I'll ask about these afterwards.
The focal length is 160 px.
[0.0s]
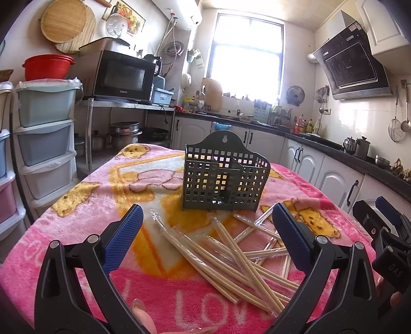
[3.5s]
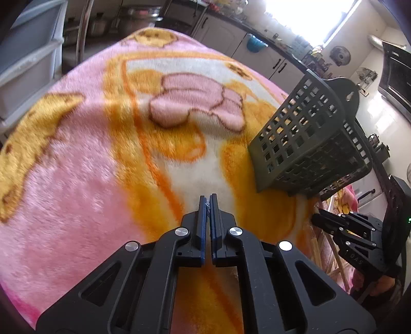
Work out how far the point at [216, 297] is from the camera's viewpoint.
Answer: 8.6 cm.
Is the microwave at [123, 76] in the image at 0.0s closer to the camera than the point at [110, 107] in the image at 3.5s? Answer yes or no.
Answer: No.
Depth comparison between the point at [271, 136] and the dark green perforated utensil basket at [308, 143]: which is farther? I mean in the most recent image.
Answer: The point at [271, 136].
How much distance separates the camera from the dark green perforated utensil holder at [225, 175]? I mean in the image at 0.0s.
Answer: 31.9 cm.
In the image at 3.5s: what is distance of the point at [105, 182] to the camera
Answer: 10.0 cm.
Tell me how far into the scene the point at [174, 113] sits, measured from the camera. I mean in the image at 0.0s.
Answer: 164.1 cm.
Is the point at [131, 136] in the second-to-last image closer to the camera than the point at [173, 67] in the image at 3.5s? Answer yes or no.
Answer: No.
